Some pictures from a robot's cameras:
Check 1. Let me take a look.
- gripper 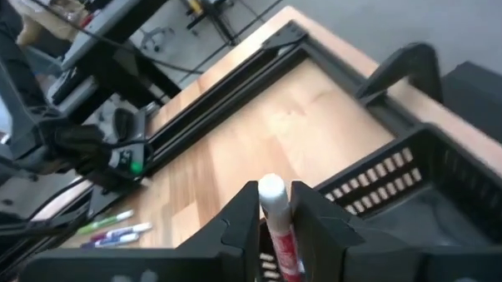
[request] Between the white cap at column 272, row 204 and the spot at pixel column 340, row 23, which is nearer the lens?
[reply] The white cap at column 272, row 204
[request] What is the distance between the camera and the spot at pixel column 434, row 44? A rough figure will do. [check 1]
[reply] 127 cm
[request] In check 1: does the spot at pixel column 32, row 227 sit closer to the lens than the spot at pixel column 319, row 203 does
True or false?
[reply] False
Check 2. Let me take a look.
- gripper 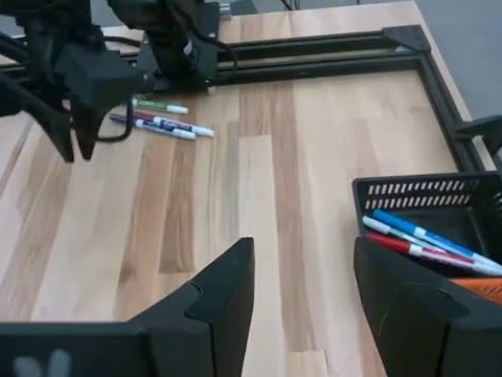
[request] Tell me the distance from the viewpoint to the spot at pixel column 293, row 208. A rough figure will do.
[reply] 40 cm
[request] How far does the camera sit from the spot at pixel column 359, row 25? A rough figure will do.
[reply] 55 cm
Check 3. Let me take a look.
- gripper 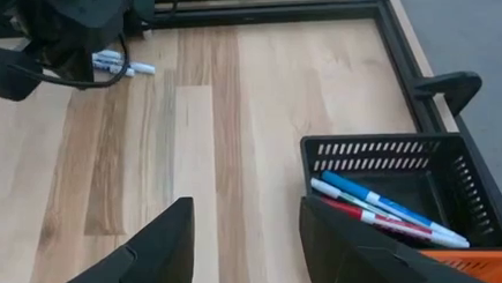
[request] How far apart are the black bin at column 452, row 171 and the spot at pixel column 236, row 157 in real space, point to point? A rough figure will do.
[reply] 21 cm
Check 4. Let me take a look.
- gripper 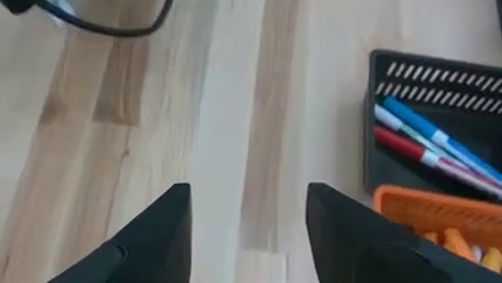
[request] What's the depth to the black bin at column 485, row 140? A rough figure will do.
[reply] 39 cm
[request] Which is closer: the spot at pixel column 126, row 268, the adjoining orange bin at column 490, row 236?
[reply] The spot at pixel column 126, row 268
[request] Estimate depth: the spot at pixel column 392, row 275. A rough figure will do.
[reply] 7 cm
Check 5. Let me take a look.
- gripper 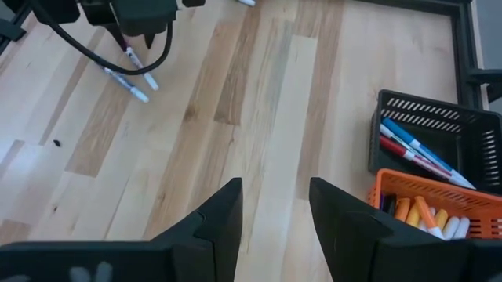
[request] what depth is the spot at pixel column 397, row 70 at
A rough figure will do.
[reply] 40 cm
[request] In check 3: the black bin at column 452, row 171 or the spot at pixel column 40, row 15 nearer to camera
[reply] The spot at pixel column 40, row 15
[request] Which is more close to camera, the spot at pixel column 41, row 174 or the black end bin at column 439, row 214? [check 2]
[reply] The black end bin at column 439, row 214
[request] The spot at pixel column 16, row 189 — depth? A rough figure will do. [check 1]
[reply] 346 cm
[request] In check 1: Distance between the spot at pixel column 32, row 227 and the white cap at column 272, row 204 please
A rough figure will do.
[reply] 53 cm
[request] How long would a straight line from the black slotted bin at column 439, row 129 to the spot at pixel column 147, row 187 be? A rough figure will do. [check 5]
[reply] 42 cm
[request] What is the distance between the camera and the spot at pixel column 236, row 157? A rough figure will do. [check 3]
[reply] 40 cm
